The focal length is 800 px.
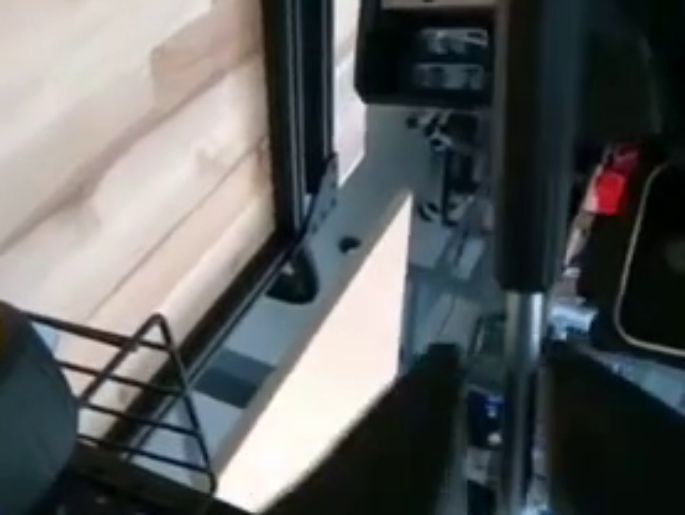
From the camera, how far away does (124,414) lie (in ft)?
1.75

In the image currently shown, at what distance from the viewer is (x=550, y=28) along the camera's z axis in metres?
0.09

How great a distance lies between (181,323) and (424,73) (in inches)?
16.94

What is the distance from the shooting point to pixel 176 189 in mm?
528

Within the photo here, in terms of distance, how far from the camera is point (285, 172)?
646mm

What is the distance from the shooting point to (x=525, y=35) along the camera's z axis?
8.7 cm

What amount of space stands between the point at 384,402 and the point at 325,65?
0.57 m

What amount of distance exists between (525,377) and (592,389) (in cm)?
1.6

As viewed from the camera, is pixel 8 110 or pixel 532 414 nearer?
pixel 532 414

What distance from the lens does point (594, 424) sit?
79 mm

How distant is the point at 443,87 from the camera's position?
0.630 feet

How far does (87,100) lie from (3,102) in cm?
5.6

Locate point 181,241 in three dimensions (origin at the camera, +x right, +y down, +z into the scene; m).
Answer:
(-0.108, -0.011, 0.557)

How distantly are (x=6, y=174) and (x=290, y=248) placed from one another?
0.32m

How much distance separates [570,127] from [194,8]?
1.409 feet

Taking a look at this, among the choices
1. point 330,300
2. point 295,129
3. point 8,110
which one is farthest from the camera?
point 330,300

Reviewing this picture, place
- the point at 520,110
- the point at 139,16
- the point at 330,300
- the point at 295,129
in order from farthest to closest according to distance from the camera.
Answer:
the point at 330,300 > the point at 295,129 > the point at 139,16 > the point at 520,110

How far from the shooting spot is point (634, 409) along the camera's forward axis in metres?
0.08

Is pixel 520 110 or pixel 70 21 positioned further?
pixel 70 21

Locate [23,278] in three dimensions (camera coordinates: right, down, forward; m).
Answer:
(-0.160, 0.010, 0.420)

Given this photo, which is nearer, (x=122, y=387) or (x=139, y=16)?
(x=139, y=16)

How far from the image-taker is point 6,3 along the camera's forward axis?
0.35 meters

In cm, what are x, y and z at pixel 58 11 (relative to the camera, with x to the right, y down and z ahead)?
(-13.3, -11.6, 38.3)
